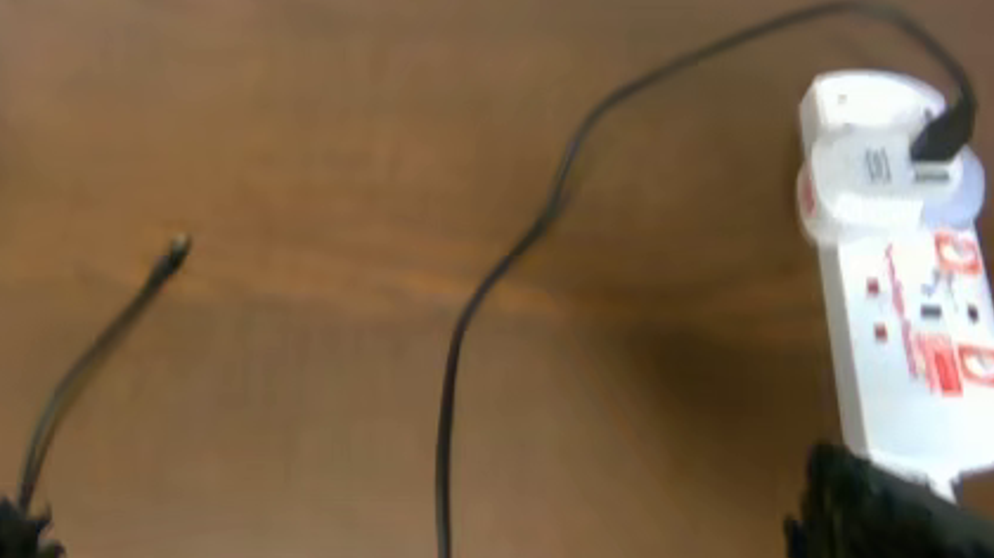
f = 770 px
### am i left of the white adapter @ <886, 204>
yes

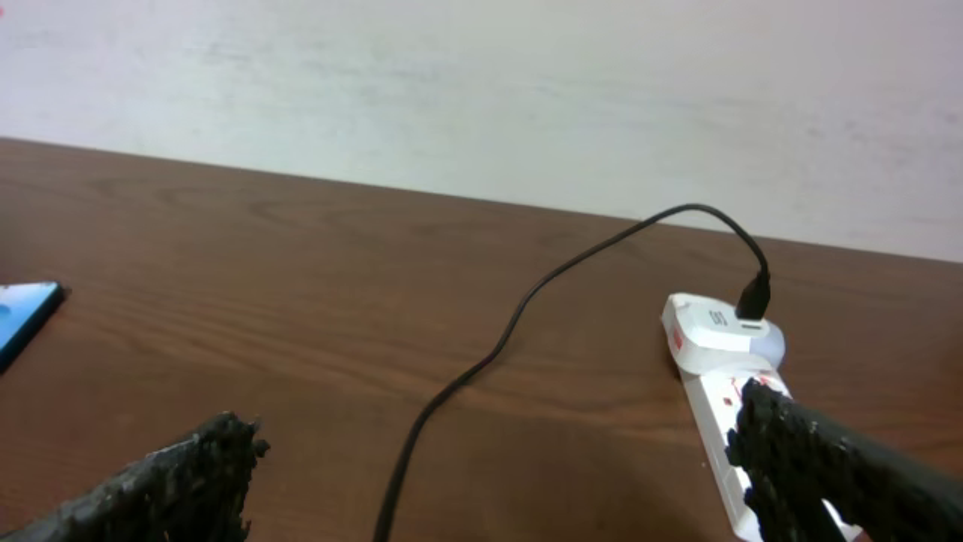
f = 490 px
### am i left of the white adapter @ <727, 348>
yes

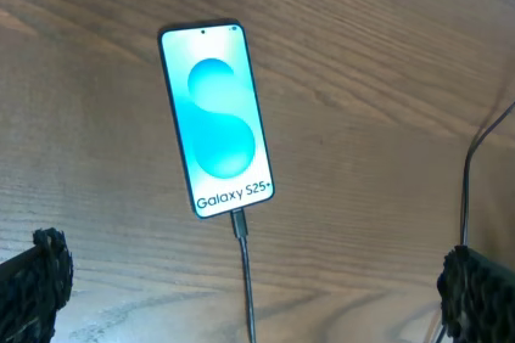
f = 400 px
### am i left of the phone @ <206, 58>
no

